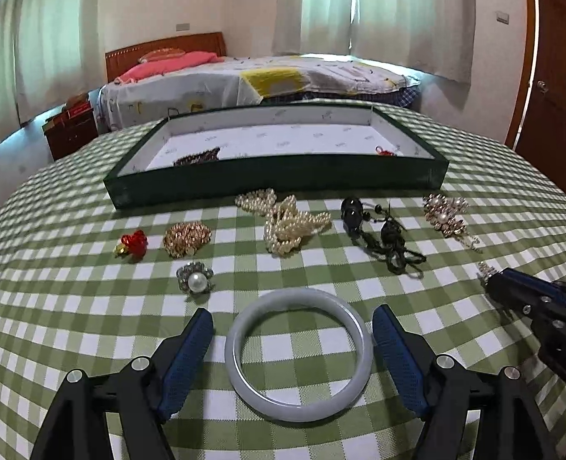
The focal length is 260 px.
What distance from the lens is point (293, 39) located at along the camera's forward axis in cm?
173.8

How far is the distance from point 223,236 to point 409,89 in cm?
166.3

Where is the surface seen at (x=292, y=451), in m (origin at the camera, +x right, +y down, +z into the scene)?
(0.003, 0.090, 0.075)

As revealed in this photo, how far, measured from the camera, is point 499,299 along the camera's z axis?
0.376ft

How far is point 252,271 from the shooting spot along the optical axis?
154mm

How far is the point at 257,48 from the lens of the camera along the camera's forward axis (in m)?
2.131

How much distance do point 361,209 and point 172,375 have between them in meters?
0.161

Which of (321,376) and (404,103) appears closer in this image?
(321,376)

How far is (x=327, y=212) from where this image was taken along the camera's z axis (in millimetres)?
200

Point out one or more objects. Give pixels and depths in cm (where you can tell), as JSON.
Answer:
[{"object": "dark green tray", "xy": [273, 175], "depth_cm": 20.8}, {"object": "checked tabletop", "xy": [82, 300], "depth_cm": 13.2}, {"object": "pale grey-white stone bangle", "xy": [298, 354]}]

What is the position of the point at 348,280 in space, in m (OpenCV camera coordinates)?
(0.039, 0.030, 0.146)

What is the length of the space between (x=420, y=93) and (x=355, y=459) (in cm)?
196.4

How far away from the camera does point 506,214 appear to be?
0.205 metres

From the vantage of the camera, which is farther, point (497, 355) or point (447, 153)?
point (447, 153)

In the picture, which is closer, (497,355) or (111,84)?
(497,355)

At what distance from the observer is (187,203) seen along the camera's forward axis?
0.214 meters

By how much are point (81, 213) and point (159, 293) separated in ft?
0.572

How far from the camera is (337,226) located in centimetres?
18.6
